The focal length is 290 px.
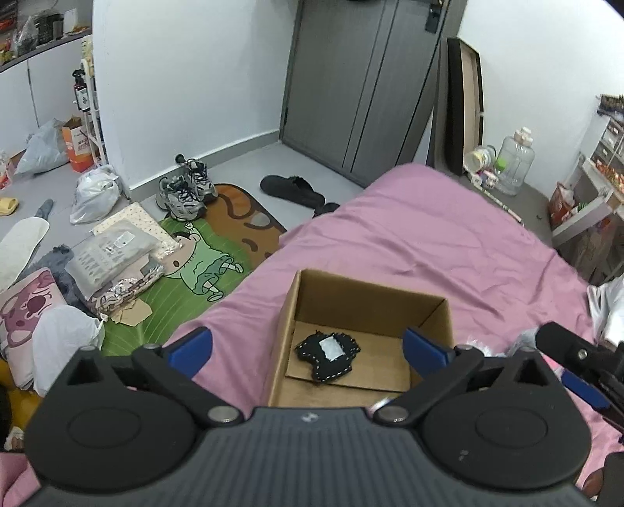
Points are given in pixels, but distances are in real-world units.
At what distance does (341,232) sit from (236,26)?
43.76 inches

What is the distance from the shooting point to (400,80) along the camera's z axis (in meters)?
0.99

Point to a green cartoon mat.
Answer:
[202,273]

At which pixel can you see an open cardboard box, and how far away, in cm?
[428,316], 28.7 cm

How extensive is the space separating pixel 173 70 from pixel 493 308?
4.109ft

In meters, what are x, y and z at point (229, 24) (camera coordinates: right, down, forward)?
(-0.329, -0.975, 0.874)

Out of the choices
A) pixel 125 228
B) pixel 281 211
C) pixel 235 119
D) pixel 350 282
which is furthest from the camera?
pixel 235 119

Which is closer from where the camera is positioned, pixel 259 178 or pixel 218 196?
pixel 218 196

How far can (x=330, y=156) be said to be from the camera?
4.736 feet

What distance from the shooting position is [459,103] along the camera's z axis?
0.63 m

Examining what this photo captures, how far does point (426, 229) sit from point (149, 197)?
1.11 metres

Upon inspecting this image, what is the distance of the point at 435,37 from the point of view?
2.575 ft

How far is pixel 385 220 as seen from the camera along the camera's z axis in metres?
0.47

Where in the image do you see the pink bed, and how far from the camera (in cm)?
[428,241], 45.7 cm

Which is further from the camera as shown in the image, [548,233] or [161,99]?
[161,99]

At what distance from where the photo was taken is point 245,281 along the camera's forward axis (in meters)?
0.37

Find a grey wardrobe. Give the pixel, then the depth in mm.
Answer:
(358, 90), 1136 mm

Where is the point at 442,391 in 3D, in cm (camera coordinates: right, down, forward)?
(3.6, 3.6, 6.7)

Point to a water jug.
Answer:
(514, 160)

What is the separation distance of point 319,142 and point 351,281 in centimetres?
133.2

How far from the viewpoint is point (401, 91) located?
3.337 feet

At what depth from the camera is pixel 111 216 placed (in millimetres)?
963
